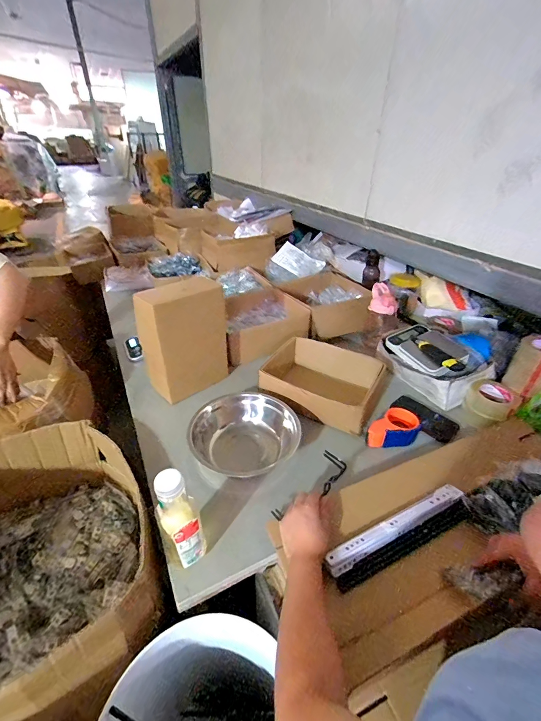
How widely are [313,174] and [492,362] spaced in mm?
1082

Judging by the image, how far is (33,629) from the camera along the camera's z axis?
0.628 m

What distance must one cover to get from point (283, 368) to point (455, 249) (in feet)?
2.137

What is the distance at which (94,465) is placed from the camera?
87.8 cm

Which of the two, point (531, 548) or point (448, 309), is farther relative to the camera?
point (448, 309)

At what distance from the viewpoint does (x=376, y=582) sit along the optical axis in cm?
52.5

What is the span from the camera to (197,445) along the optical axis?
0.709 meters

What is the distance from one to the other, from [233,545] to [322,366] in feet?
1.895

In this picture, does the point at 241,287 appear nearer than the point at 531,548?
No

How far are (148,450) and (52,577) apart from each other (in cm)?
32.4

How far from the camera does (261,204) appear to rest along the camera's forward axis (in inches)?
83.87

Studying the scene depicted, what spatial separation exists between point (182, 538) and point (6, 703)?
0.896ft

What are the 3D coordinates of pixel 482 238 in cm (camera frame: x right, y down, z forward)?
(60.0, -34.6, 93.2)

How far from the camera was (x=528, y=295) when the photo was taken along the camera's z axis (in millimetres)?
822

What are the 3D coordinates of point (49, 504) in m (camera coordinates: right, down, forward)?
(-0.567, 0.370, 0.842)

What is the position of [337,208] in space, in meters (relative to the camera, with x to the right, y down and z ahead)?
(0.294, -0.665, 1.432)

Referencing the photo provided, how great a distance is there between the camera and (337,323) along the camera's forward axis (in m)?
1.220

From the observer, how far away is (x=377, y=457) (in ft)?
2.541

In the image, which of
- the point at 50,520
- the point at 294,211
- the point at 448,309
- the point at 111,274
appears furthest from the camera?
the point at 294,211

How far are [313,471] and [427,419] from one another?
34.2cm

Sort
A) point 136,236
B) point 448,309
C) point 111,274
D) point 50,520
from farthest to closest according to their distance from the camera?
1. point 136,236
2. point 111,274
3. point 448,309
4. point 50,520

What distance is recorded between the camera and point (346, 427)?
81.1 centimetres

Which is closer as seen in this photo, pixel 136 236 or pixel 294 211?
pixel 294 211
